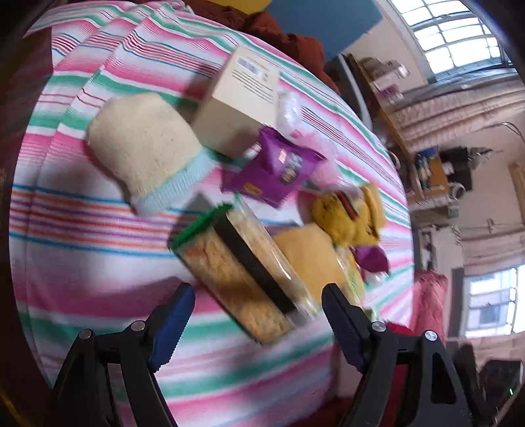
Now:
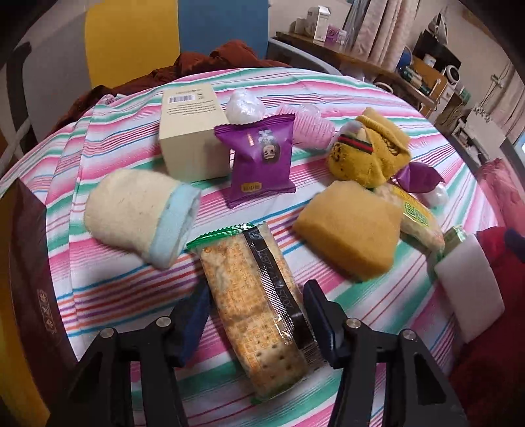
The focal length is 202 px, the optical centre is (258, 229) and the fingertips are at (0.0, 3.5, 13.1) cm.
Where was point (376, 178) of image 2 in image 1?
[343, 240]
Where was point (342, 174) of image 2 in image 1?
[321, 221]
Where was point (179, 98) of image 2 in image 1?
[248, 64]
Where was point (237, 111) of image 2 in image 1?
[281, 112]
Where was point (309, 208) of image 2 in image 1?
[289, 235]
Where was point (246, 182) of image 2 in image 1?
[251, 183]
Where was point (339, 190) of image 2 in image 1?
[316, 235]
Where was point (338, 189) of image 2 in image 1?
[315, 234]
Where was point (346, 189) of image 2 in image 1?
[321, 237]
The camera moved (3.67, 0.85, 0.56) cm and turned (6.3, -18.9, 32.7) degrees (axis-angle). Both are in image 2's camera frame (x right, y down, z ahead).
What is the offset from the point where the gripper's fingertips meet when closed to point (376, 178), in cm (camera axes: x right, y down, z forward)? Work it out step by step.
Match in image 1: (343, 240)
Lens distortion: too large to triangulate
Estimated depth ≈ 15.3 cm
Right of the camera ≈ 10.5 cm
Down from the camera ≈ -4.5 cm
Offset = (right, down, depth) - fingertips = (10.5, -4.5, 15.3) - (0.0, 3.5, 13.1) = (10.5, -8.0, 2.2) cm
Between the fingers? no
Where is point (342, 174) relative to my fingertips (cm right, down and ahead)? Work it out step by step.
Match in image 1: (321, 221)
Lens distortion: too large to triangulate
Estimated depth ≈ 16.4 cm
Right of the camera ≈ 7.5 cm
Down from the camera ≈ -4.8 cm
Offset = (right, down, depth) - fingertips = (7.5, -4.8, 16.4) - (0.0, 3.5, 13.1) = (7.5, -8.3, 3.3) cm
Between the fingers? no
